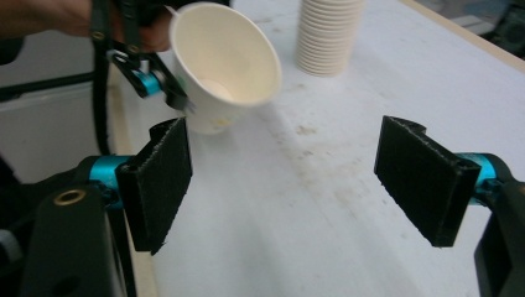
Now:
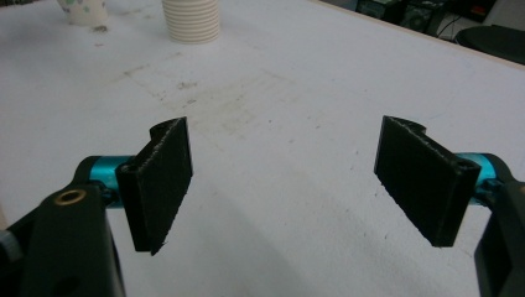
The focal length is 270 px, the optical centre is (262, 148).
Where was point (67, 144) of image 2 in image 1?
[194, 173]
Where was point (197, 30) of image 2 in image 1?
[325, 63]
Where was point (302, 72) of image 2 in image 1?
hidden
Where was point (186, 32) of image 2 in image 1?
[313, 64]
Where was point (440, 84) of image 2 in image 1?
out of view
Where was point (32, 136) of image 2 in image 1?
hidden
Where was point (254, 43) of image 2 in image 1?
[381, 88]
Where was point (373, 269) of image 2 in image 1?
out of view
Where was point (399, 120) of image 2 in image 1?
on the gripper
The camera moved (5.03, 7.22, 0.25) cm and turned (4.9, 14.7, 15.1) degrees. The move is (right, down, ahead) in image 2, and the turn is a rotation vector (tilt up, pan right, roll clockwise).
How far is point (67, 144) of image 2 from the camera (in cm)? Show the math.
Match in image 1: (194, 173)
Lens distortion: small
With the camera's turn undone = (194, 173) rotated by (-4.9, -14.7, -15.1) degrees = (126, 229)
Disparity in y = 229 - 144 = 85 px
Pixels from centre = 229 - 148 = 81 px
Depth = (focal length * move down - pixels from centre * move ahead) / disparity = (270 * 7.22 - 81 * 0.25) / 85 = (1949.4 - 20.25) / 85 = 1929.15 / 85 = 22.7 cm
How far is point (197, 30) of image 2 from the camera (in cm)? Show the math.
Match in image 1: (325, 63)
Lens distortion: small
With the camera's turn undone = (325, 63) rotated by (-4.9, -14.7, -15.1) degrees = (234, 85)
Disparity in y = 85 - 30 = 55 px
Pixels from centre = 85 - 148 = -63 px
Depth = (focal length * move down - pixels from centre * move ahead) / disparity = (270 * 7.22 - (-63) * 0.25) / 55 = (1949.4 - (-15.75)) / 55 = 1965.15 / 55 = 35.7 cm
